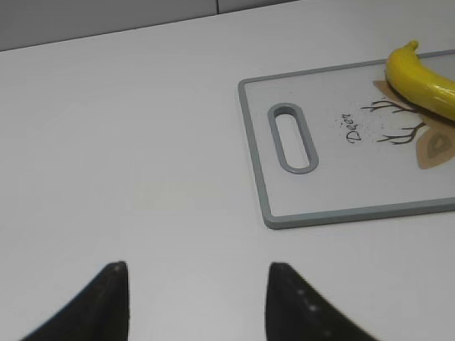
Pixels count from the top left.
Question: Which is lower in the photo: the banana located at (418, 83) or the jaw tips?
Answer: The jaw tips.

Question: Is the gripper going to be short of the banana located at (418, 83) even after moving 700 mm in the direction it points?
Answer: No.

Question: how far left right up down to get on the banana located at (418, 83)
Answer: Right: 235 mm and up: 19 mm.

